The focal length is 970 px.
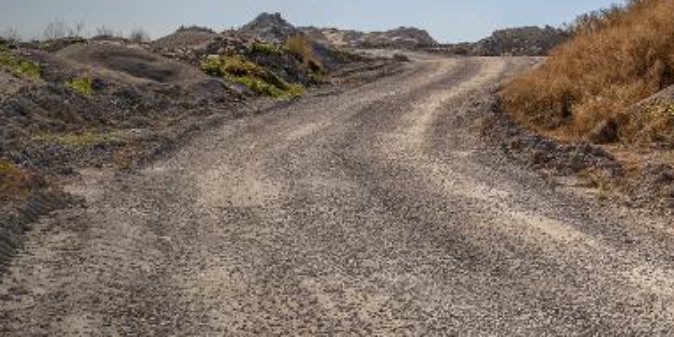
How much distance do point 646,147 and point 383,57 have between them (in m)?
30.4

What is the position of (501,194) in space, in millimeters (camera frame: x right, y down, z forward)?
(2134, 343, 12407)

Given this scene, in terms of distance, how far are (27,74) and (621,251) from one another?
610 inches

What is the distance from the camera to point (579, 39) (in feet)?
76.1

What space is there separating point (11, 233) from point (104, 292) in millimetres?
2132

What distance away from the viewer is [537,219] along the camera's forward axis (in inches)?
428

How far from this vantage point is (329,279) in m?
8.49

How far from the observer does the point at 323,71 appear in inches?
1404

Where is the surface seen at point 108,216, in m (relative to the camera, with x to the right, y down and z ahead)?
(-2.57, 0.54, 11.22)

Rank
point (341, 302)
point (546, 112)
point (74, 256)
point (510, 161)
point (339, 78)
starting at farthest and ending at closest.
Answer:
1. point (339, 78)
2. point (546, 112)
3. point (510, 161)
4. point (74, 256)
5. point (341, 302)

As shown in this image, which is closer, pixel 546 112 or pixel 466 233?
pixel 466 233

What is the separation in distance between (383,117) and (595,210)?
10622 mm

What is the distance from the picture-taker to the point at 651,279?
27.3 ft

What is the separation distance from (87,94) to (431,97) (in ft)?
30.2

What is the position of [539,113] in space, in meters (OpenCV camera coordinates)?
(4.06, -1.10, 19.24)

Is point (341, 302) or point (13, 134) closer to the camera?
point (341, 302)

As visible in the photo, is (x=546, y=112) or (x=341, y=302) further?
(x=546, y=112)

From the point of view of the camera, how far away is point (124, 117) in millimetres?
20471

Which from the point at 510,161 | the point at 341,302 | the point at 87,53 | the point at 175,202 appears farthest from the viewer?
the point at 87,53

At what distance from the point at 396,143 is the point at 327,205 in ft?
19.0

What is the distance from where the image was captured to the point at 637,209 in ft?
37.4

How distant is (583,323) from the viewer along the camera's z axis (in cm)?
714

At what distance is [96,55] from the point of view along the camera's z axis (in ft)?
87.3
